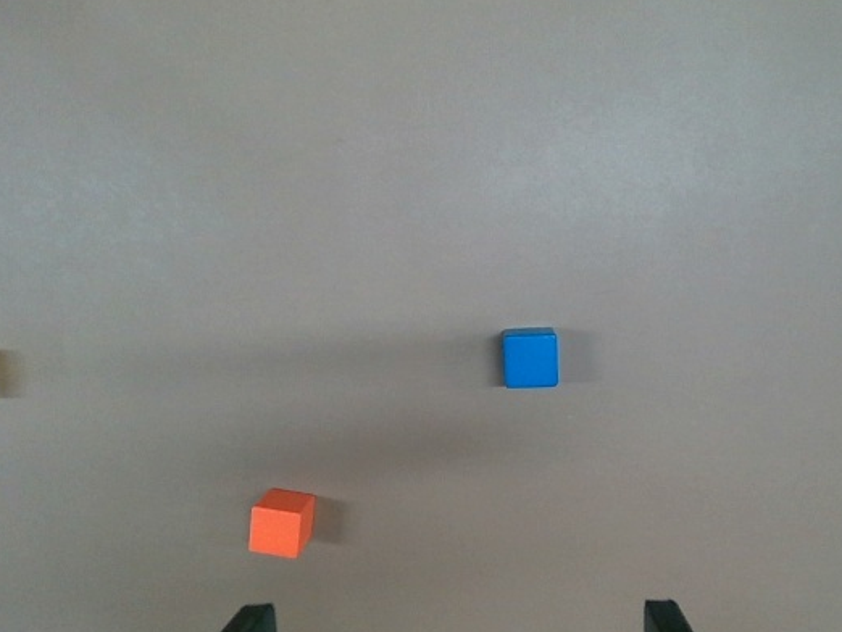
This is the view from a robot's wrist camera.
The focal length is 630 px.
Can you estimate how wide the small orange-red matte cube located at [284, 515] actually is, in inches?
approx. 2.3 in
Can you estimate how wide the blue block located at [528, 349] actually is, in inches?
approx. 1.9 in
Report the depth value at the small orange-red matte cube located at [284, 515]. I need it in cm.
approx. 61.6 cm
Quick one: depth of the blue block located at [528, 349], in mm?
approx. 576 mm
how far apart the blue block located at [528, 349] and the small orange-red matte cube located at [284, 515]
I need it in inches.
approx. 11.5 in
